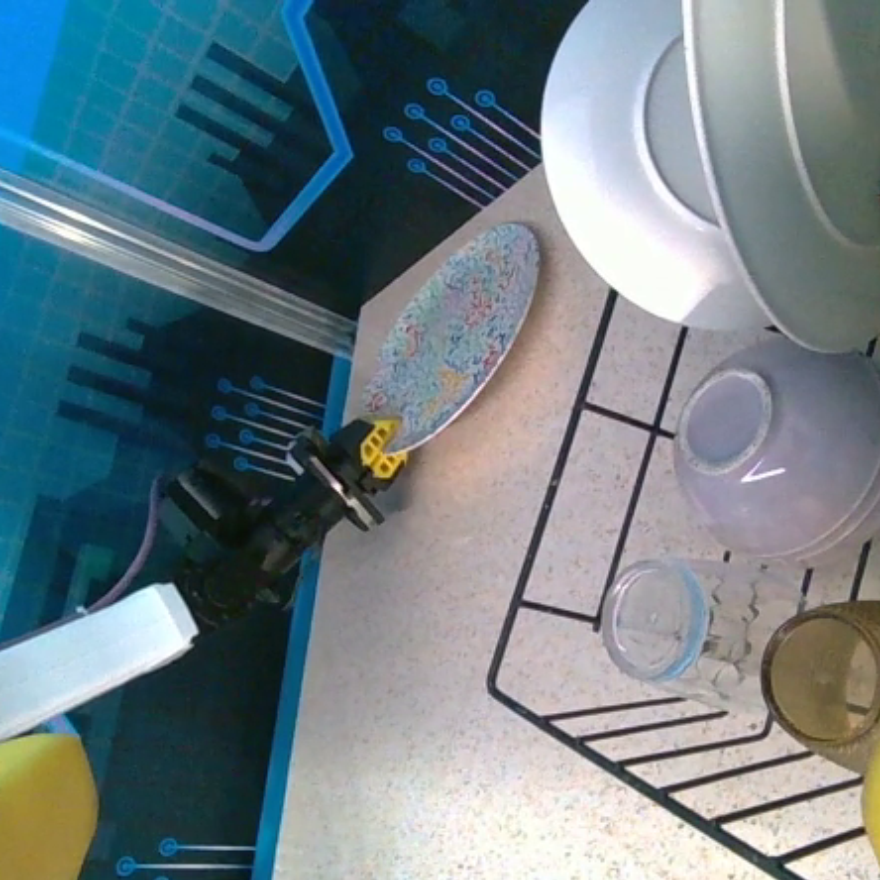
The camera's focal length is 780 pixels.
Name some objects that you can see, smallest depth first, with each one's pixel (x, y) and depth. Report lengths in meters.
- clear glass cup: [698, 631]; 0.330 m
- white plate: [625, 175]; 0.382 m

